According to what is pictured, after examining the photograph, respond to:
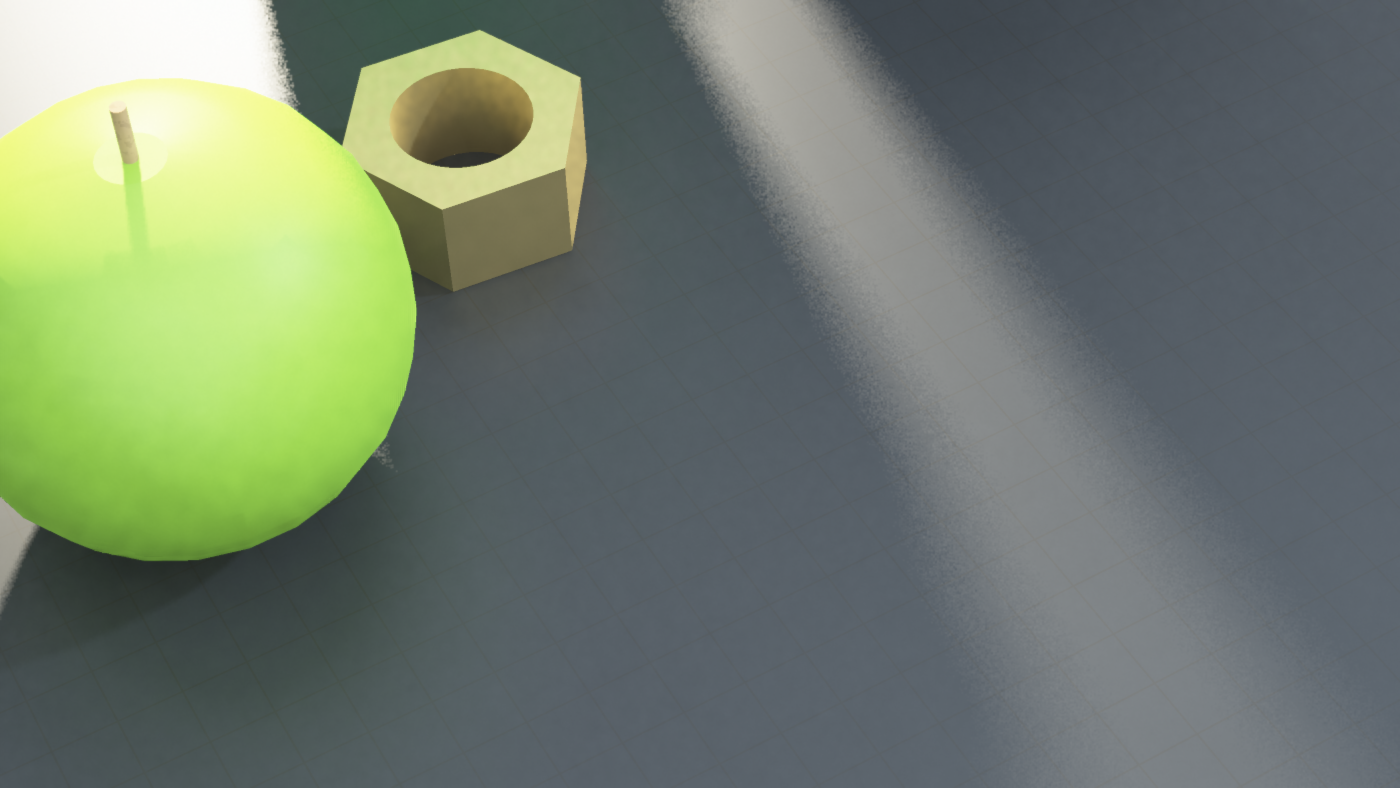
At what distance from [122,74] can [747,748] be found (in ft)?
0.62

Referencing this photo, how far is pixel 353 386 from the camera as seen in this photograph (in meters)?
0.40

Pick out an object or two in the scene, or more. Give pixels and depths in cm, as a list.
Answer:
- nut (466, 116): 48.2 cm

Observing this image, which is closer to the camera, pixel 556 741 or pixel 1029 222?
pixel 556 741

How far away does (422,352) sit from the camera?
1.500 ft

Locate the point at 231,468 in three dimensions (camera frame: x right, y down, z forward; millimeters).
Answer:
(-67, 11, 390)

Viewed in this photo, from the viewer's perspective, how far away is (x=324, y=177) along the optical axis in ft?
1.31

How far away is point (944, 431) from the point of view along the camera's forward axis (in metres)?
0.44

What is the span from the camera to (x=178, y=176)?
1.276 ft

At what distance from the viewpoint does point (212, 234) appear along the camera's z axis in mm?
385

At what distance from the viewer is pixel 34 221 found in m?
0.39

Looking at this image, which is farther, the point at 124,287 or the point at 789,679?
the point at 789,679

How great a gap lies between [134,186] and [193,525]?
5.0 cm

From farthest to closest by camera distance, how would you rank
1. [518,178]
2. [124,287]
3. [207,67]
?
1. [207,67]
2. [518,178]
3. [124,287]

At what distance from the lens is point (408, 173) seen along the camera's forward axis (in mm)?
456

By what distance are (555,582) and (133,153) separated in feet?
0.31

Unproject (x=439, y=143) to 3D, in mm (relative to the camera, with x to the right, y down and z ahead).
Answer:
(-47, -45, 485)

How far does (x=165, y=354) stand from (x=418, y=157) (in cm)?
11.1
